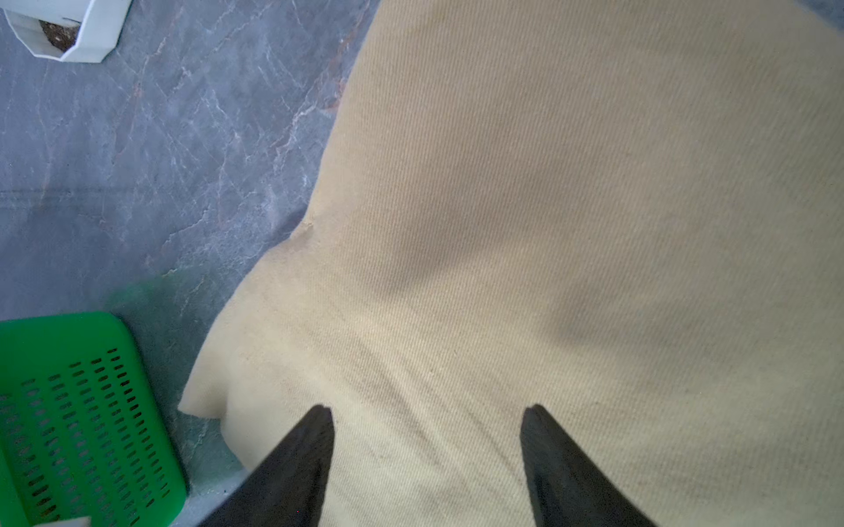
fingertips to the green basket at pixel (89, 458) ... left by 257 millimetres; down by 142 millimetres; forward by 75 millimetres
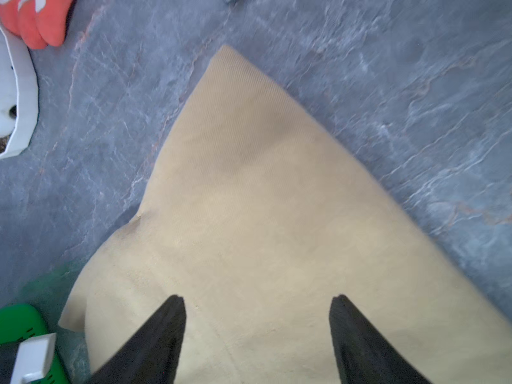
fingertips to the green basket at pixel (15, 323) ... left by 310 millimetres; down by 183 millimetres; forward by 113 millimetres
